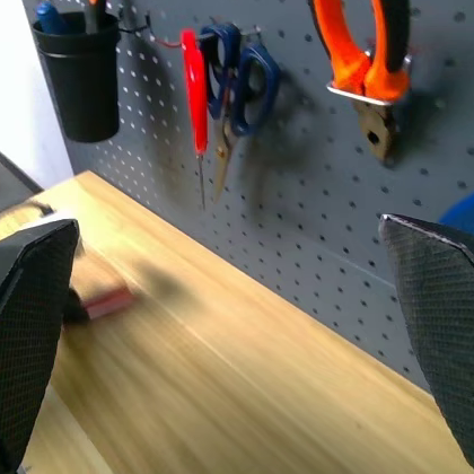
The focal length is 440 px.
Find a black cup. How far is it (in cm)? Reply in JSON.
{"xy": [80, 60], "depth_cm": 41.1}
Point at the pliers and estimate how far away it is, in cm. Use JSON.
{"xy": [374, 80], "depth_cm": 23.9}
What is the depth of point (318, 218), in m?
0.398
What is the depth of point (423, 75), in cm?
26.0
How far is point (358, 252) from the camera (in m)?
0.385
